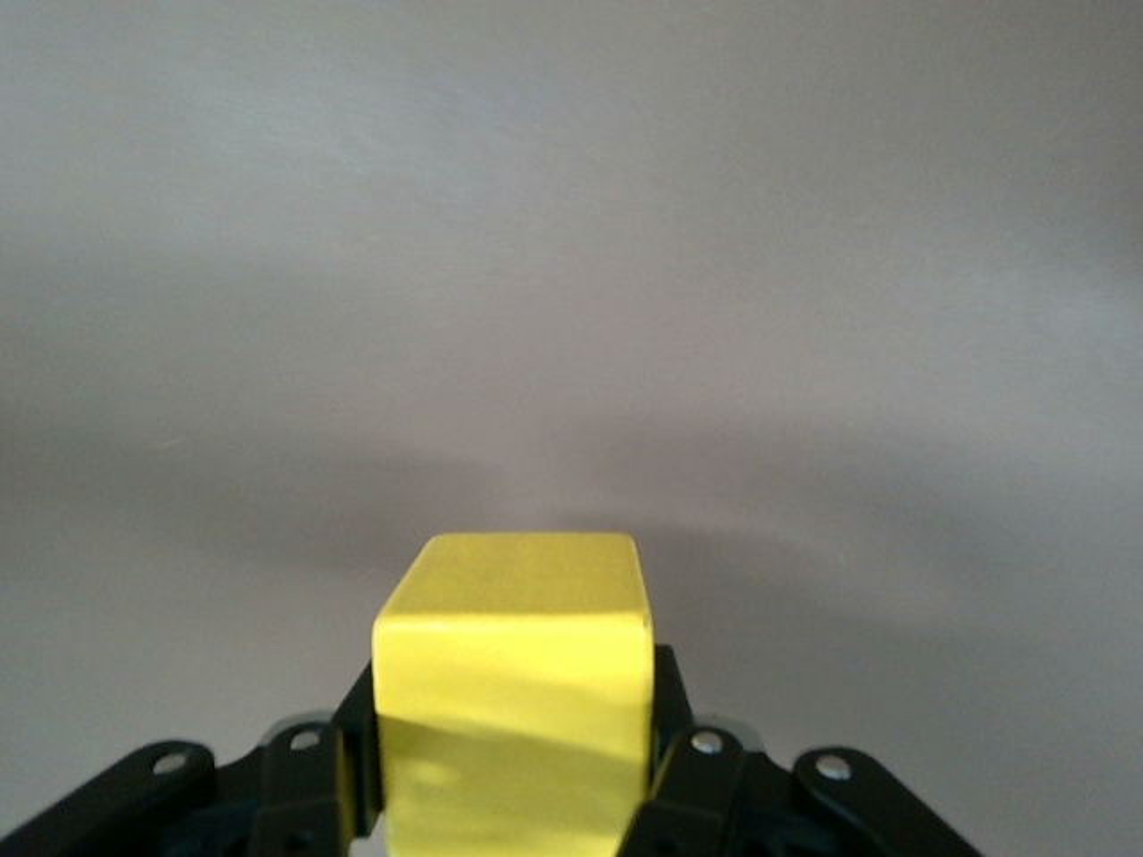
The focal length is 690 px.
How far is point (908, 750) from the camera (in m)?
0.270
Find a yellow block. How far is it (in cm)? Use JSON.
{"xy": [513, 647], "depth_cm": 12.0}
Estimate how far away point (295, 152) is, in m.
0.243
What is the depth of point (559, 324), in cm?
24.8
